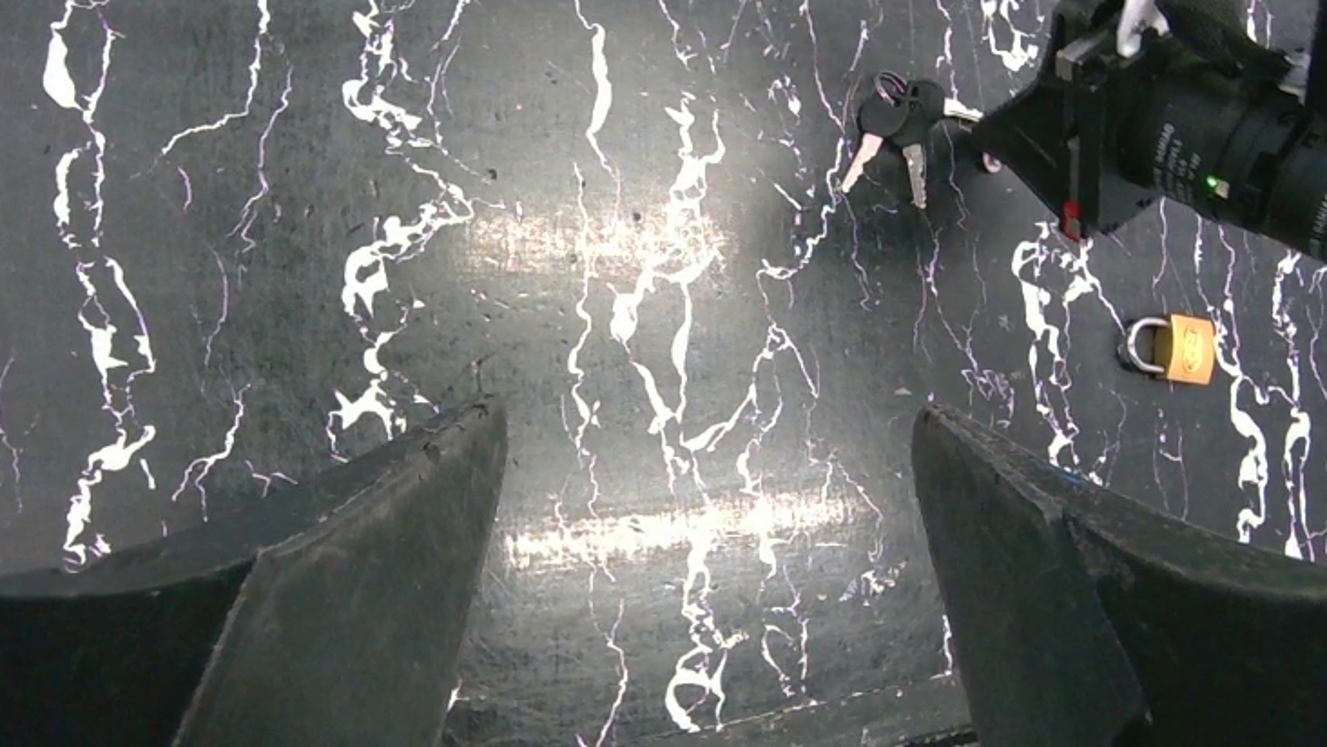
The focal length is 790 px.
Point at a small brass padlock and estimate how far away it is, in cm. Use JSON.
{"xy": [1182, 334], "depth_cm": 43.0}
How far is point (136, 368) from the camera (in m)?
0.28
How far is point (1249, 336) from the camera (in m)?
0.46
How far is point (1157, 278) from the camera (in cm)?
44.2
